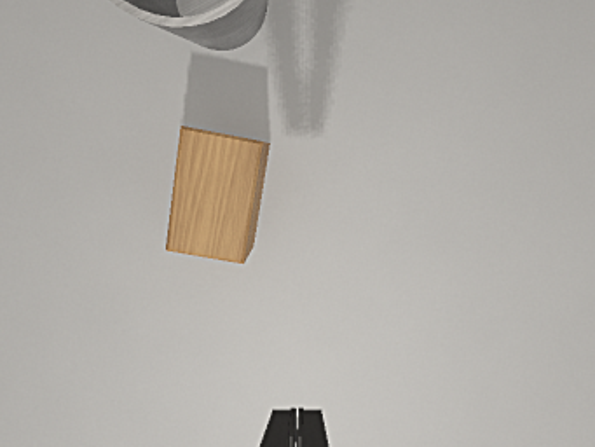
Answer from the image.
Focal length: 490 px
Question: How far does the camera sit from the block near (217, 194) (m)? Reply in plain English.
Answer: Seen from the camera, the block near (217, 194) lies at a depth of 0.227 m.

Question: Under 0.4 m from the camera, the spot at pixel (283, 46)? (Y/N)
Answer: Y

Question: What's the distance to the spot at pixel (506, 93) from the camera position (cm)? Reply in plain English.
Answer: From the viewpoint of this photo, the spot at pixel (506, 93) is 26.6 cm away.

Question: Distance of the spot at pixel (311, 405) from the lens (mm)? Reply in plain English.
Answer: The spot at pixel (311, 405) sits 293 mm from the camera.

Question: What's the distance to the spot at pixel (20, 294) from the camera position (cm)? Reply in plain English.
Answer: The spot at pixel (20, 294) appears at a camera distance of 28.7 cm.

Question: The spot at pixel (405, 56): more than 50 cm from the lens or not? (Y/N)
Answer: N

